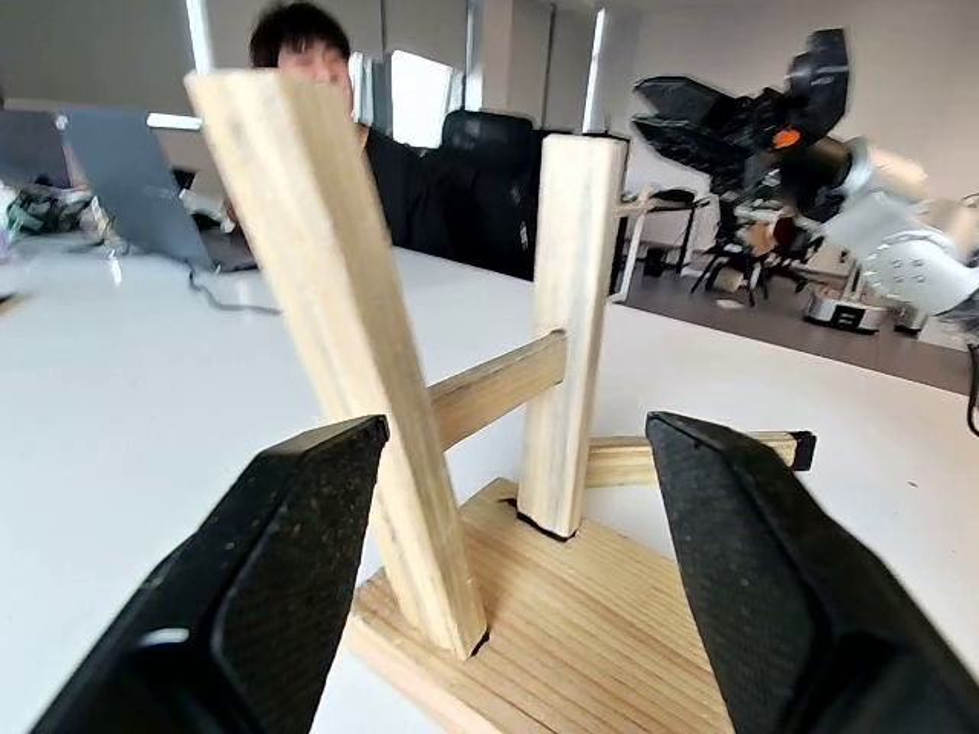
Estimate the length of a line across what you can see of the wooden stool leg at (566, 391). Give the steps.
Actual size ≈ 20.3 cm
Opposite edges: (556, 534), (584, 138)
Size in pixels = √((584 − 556)² + (534 − 138)²) = 397 px
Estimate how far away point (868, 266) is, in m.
0.348
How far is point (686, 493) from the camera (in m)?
0.083
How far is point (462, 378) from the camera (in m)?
0.179
